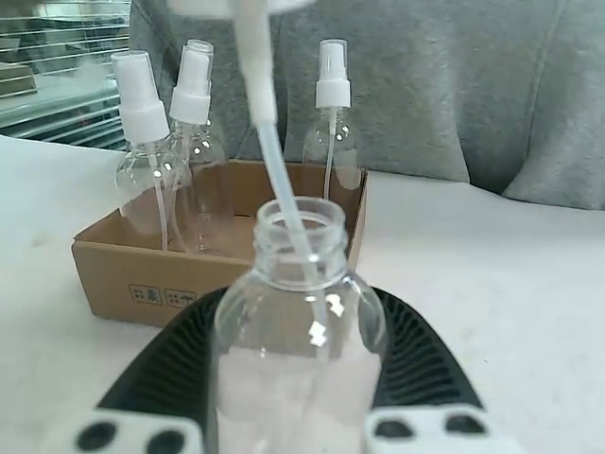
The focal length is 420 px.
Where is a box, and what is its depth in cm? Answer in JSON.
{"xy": [144, 286], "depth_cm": 25.5}
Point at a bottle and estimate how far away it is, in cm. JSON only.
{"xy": [293, 340], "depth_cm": 10.8}
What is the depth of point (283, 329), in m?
0.108
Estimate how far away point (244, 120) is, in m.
0.538
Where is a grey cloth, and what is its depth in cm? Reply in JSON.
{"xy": [477, 92], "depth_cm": 42.2}
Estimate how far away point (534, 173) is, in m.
0.443
